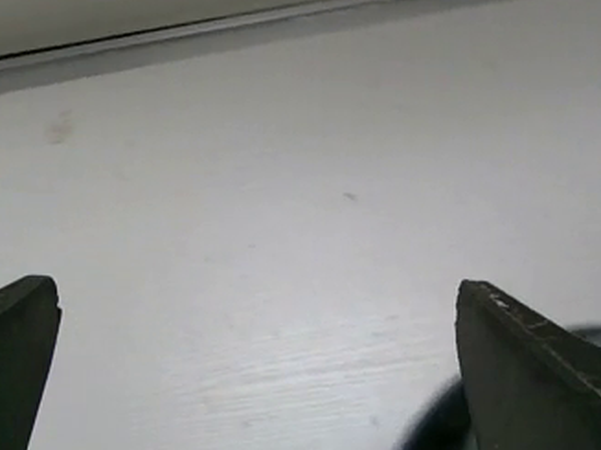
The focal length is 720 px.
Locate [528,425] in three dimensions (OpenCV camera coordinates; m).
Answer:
(0.033, 0.029, 0.107)

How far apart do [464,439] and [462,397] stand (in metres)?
0.017

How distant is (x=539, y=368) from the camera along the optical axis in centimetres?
10.1

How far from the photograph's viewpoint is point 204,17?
675 millimetres

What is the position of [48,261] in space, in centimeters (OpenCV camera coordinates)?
(-20.5, 3.0, 58.2)

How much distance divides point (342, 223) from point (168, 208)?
14.4 cm

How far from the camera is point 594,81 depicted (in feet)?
2.006

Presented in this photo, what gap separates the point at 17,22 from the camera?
0.647 m

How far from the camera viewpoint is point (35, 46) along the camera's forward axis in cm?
67.8

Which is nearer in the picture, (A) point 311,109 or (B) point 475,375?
(B) point 475,375

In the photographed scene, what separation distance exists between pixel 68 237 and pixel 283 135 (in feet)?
0.651

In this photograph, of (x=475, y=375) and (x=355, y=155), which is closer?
(x=475, y=375)

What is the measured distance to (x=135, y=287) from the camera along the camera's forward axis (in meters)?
0.566

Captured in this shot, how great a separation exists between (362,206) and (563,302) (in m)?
0.166

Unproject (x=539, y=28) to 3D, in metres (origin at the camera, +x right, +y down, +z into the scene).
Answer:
(0.211, -0.174, 0.640)

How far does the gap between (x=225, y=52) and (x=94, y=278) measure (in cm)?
23.7

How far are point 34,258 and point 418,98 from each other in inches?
13.69

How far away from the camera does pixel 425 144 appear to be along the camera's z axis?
0.599 m

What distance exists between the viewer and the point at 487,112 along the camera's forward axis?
1.991ft

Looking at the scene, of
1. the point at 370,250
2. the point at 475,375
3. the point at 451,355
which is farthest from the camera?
the point at 370,250

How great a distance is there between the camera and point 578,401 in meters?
0.088

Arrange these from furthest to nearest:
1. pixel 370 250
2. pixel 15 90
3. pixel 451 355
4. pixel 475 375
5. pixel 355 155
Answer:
pixel 15 90 > pixel 355 155 > pixel 370 250 > pixel 451 355 > pixel 475 375

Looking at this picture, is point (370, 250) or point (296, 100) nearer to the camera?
point (370, 250)
